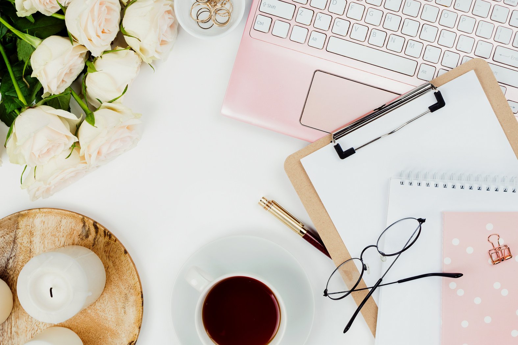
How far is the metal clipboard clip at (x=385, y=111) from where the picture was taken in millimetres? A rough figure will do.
463 millimetres.
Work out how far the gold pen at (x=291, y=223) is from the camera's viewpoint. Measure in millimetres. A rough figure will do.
488 millimetres.
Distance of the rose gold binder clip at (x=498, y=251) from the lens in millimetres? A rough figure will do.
451 millimetres.
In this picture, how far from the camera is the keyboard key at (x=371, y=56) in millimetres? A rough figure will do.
465 millimetres.
